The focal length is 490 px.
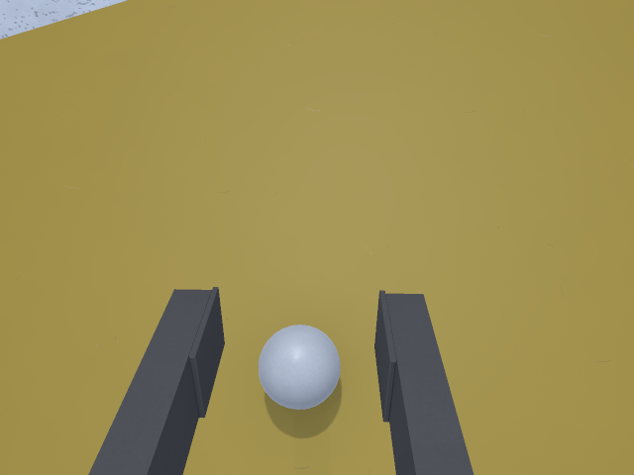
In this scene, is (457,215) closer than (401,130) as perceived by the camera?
Yes

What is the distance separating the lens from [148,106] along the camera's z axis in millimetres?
326

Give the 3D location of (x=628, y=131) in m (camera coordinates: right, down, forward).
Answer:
(0.186, -0.063, 0.292)

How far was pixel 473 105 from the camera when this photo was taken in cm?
30.6

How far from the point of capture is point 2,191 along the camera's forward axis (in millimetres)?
311

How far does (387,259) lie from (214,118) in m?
0.146

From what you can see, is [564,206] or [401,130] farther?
[401,130]

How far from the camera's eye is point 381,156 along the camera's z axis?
0.298 meters

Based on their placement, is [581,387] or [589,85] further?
[589,85]

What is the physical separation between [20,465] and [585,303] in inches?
12.00

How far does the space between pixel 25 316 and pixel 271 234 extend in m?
0.148

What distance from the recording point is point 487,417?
0.241 metres

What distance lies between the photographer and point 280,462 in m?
0.241

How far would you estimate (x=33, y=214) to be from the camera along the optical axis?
0.303 meters

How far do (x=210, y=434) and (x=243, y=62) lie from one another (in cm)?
23.5

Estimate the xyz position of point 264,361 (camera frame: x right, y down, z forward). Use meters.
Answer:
(-0.024, 0.058, 0.226)

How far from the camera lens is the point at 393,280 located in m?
0.270

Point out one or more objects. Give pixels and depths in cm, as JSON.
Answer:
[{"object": "ball", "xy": [299, 367], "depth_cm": 21.8}]
